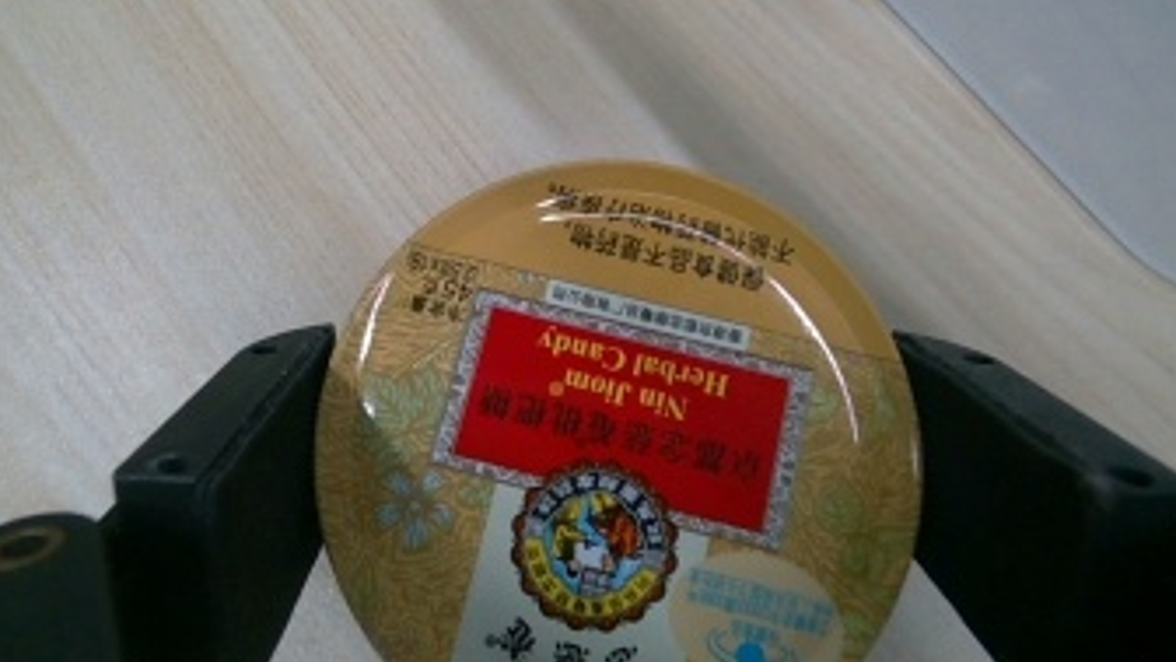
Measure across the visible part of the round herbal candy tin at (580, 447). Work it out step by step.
Real size ≈ 5.8 cm
Edge pixels: (319, 451), (914, 443)
Apparent size = √((914 - 319)² + (451 - 443)²) = 595 px
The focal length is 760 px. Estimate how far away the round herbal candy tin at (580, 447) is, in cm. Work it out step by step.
Depth = focal length × real size / apparent size = 760 × 5.8 / 595 = 7.4 cm
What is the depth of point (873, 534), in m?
0.073
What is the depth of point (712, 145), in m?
0.129
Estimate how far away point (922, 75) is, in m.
0.131
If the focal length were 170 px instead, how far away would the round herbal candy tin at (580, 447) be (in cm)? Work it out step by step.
Depth = focal length × real size / apparent size = 170 × 5.8 / 595 = 1.7 cm
